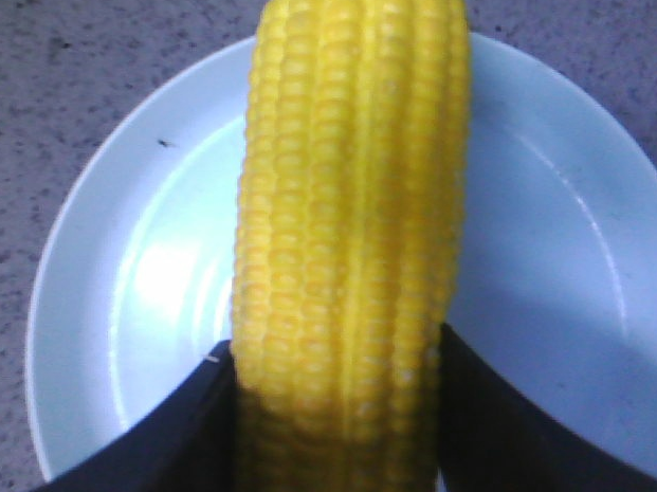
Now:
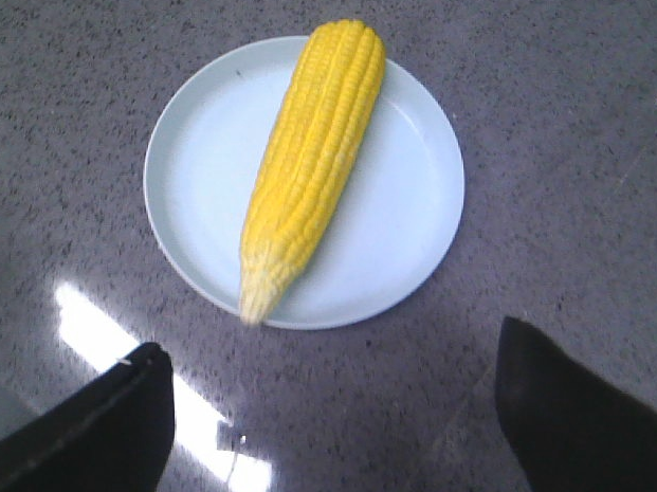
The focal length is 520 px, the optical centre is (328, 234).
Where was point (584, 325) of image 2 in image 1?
out of view
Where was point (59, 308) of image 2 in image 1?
out of view
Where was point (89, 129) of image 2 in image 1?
out of view
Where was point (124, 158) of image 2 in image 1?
[15, 347]
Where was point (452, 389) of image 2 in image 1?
out of view
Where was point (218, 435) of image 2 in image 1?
out of view
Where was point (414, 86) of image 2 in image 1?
[547, 81]
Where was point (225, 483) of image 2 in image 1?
out of view
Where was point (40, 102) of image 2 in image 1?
out of view
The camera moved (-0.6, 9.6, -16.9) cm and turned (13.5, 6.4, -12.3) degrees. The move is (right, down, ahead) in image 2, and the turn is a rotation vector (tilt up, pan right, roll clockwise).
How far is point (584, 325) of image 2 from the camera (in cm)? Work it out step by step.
Same point in image 1: out of view, so can't triangulate
Depth by eye ≈ 31.1 cm
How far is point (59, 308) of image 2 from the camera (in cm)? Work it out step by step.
Same point in image 1: out of view, so can't triangulate
Depth by eye ≈ 29.2 cm
